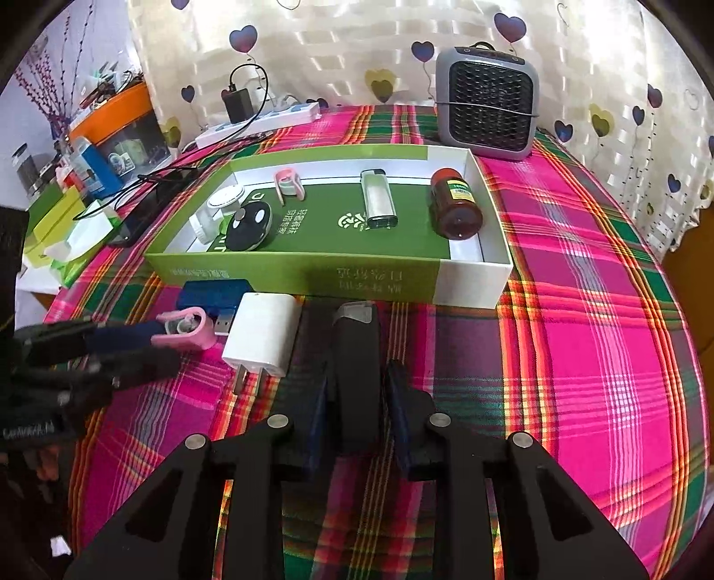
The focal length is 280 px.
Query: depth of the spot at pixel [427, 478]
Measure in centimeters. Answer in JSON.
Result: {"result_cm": 6.7}
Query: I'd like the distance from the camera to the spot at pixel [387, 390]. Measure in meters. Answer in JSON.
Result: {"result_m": 0.104}
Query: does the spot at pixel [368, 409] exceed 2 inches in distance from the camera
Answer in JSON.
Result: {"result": true}
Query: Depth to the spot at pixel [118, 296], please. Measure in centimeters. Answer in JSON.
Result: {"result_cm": 18.9}
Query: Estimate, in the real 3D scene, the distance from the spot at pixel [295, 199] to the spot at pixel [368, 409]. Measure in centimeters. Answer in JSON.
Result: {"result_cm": 19.3}
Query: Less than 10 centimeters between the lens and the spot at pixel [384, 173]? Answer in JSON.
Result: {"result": false}
